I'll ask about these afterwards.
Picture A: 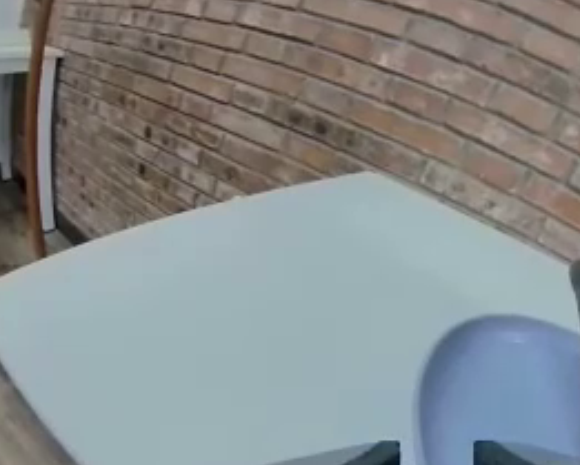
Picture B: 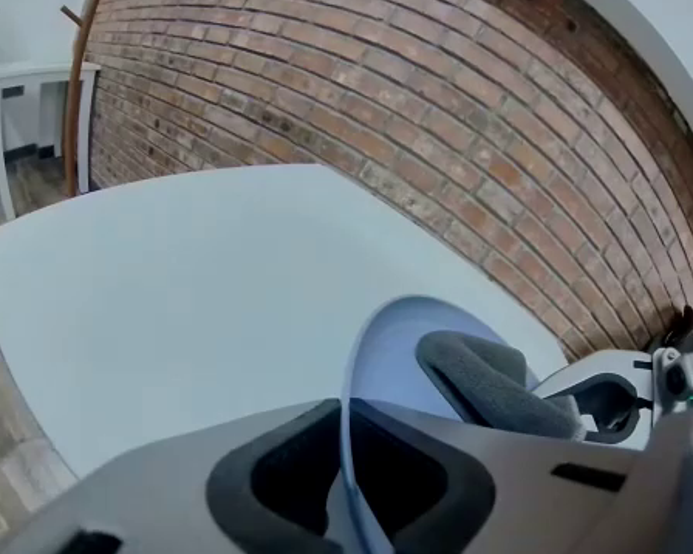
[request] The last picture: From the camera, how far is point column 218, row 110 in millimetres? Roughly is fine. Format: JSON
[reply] {"result_mm": 566}
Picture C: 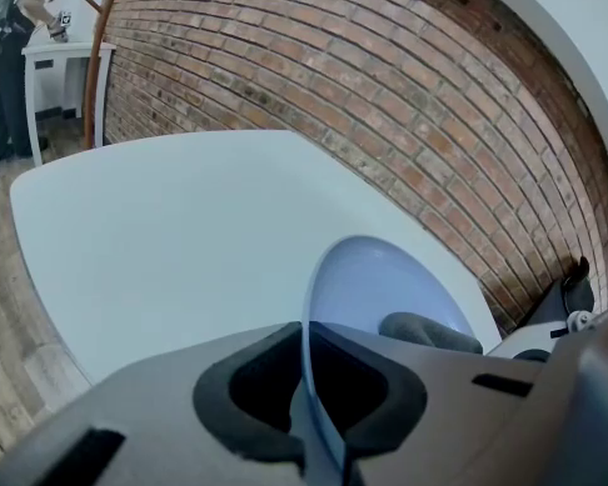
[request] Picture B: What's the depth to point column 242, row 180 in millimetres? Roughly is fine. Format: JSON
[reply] {"result_mm": 279}
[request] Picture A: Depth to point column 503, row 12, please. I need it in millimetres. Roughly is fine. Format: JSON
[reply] {"result_mm": 453}
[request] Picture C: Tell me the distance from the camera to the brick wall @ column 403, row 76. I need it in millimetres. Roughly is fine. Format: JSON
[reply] {"result_mm": 355}
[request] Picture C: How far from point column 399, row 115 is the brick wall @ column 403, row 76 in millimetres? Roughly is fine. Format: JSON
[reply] {"result_mm": 108}
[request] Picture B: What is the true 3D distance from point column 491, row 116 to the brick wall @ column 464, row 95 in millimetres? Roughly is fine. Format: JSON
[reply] {"result_mm": 72}
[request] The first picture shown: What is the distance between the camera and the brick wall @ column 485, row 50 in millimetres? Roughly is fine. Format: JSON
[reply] {"result_mm": 485}
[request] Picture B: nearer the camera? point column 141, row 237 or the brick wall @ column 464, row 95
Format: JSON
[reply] {"result": "point column 141, row 237"}
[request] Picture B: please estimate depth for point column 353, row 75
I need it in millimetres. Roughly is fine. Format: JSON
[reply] {"result_mm": 446}
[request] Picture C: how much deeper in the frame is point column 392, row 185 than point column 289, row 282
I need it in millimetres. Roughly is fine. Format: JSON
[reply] {"result_mm": 354}
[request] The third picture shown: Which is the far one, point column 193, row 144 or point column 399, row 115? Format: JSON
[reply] {"result": "point column 399, row 115"}
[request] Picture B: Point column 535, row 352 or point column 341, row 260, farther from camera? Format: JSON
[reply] {"result": "point column 535, row 352"}
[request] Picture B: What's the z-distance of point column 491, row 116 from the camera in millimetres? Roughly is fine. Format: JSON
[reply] {"result_mm": 402}
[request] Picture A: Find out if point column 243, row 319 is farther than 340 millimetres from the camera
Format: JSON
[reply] {"result": false}
